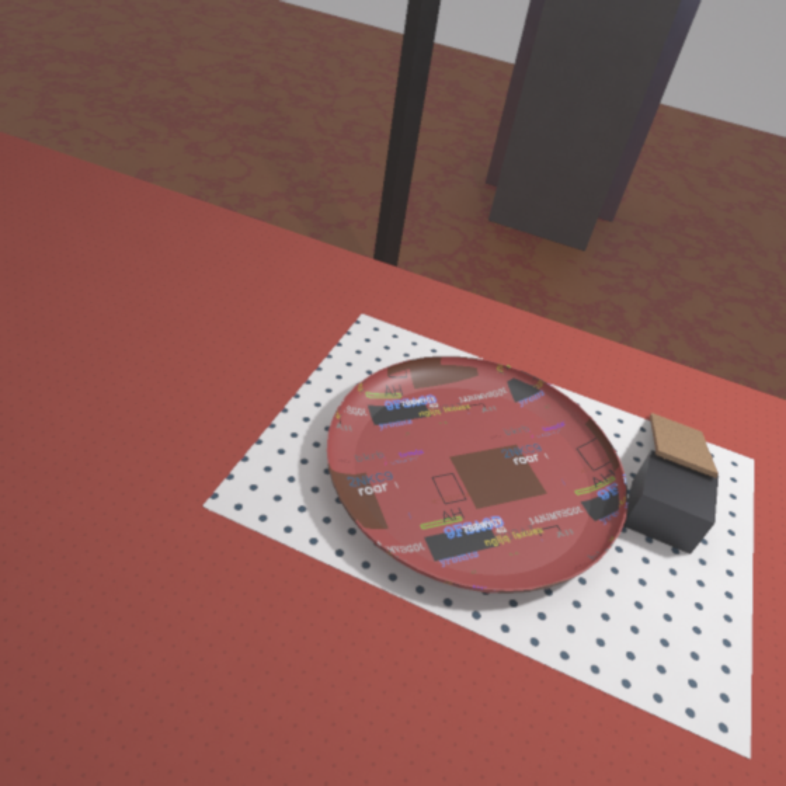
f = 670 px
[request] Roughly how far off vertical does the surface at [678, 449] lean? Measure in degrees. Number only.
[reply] 66
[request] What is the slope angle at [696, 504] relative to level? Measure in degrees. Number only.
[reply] 0
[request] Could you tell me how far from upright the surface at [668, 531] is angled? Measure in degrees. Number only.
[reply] 0
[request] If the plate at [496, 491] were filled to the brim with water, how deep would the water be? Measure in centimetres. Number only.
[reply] 2.2
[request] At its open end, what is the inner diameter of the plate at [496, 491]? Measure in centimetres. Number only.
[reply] 27.6
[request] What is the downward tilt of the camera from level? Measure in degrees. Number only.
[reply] 43
